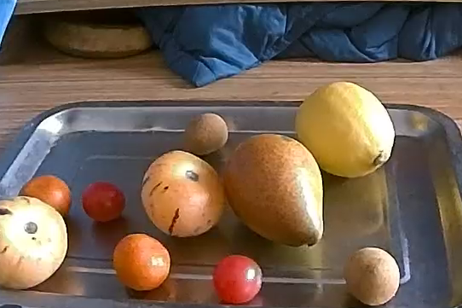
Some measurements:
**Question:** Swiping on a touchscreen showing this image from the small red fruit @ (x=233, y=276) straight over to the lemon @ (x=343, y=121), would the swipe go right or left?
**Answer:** right

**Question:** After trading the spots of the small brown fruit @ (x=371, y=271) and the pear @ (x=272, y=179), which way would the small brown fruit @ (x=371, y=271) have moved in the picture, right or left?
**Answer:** left

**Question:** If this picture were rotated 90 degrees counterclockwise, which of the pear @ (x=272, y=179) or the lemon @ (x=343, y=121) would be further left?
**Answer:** the lemon

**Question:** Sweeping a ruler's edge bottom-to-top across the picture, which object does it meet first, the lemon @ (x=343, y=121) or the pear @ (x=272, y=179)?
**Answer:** the pear

